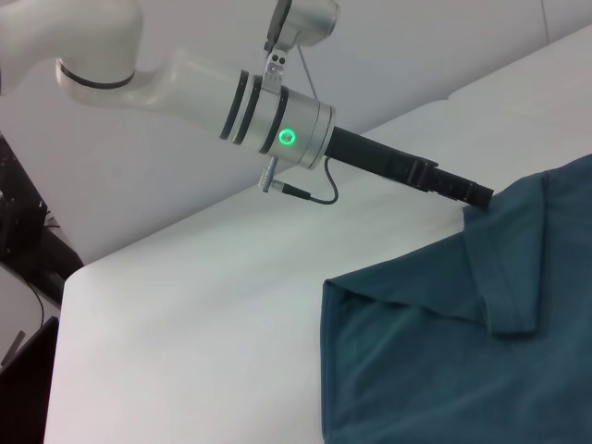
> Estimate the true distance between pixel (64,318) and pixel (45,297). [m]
1.114
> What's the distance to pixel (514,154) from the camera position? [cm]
60.9
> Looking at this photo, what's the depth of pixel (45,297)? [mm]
1647
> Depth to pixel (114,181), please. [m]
0.747
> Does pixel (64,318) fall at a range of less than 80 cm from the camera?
yep
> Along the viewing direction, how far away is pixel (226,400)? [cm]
42.3
